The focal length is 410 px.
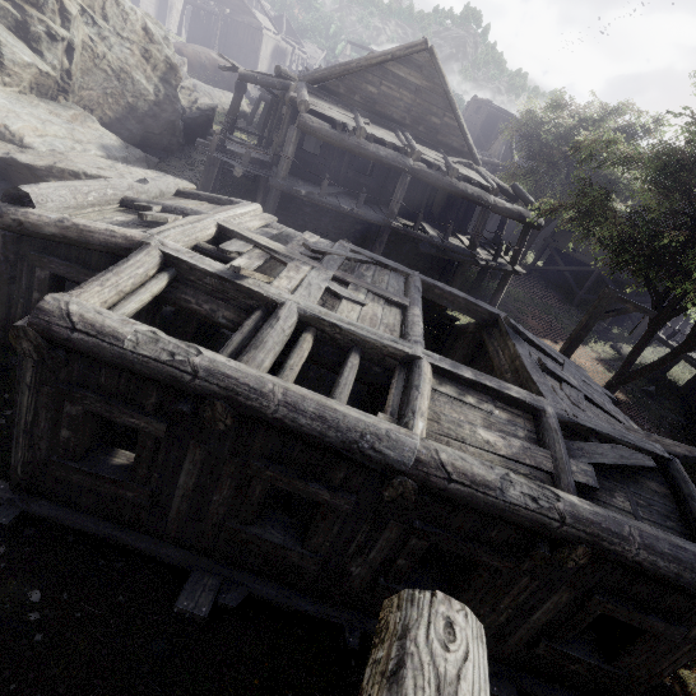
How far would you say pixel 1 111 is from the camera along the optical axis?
1194 cm

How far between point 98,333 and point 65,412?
1238 millimetres

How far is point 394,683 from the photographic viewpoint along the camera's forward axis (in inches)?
45.5

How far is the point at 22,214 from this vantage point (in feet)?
21.0

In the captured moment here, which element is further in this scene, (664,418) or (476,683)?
(664,418)

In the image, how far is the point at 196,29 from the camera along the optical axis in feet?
177

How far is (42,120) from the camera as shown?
42.6 ft

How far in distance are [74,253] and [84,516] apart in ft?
13.1

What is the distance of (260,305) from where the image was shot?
6.35m

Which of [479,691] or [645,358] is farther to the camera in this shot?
[645,358]

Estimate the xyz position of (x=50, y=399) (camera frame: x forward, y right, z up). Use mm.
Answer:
(4887, -3529, -619)

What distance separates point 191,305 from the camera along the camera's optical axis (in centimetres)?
642

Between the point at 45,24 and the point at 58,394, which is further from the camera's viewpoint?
the point at 45,24

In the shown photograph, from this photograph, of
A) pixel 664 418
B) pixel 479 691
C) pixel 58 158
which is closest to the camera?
pixel 479 691

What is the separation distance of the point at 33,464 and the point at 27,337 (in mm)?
1914

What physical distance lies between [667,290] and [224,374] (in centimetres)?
1772

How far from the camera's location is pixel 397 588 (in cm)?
526

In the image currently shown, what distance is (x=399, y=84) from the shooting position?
1679 cm

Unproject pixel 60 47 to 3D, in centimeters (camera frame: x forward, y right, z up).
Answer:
(1467, -988, 1030)

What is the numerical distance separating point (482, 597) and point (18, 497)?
20.7 feet

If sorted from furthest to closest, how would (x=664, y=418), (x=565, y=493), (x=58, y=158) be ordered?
(x=664, y=418) > (x=58, y=158) > (x=565, y=493)

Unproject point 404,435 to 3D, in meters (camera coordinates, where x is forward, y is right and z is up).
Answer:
(4.64, 0.65, -1.01)

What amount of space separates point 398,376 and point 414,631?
194 inches
